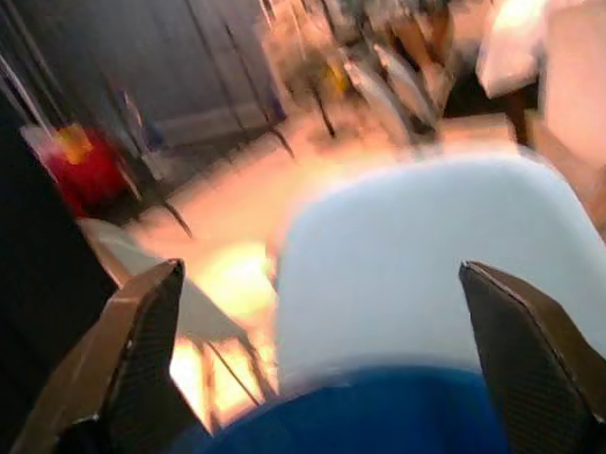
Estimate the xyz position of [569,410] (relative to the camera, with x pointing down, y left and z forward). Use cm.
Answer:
(2.7, -4.0, 7.2)

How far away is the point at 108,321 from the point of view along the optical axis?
8.2 centimetres

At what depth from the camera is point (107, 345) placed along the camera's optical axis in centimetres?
7.7

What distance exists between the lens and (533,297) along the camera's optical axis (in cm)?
8.9

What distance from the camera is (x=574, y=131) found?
36.39 inches

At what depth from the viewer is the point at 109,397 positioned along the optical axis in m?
0.070

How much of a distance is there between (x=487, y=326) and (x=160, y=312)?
0.218ft

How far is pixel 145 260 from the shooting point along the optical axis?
37.88 inches

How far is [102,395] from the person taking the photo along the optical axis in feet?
0.227

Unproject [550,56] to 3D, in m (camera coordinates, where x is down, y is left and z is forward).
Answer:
(-0.319, -0.462, 0.882)

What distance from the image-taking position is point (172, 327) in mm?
96

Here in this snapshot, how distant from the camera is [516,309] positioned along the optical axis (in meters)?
0.087

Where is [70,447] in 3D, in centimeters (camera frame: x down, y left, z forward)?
(3.1, 3.2, 6.5)
